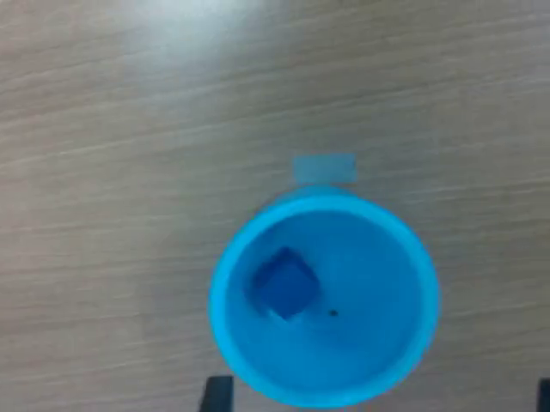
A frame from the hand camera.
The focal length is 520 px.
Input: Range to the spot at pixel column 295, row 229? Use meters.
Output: 0.293 m
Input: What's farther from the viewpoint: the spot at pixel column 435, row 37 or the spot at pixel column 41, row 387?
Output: The spot at pixel column 41, row 387
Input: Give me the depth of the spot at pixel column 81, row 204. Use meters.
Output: 0.301 m
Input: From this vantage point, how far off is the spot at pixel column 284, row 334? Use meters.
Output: 0.292 m
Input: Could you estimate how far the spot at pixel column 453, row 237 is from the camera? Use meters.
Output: 0.295 m
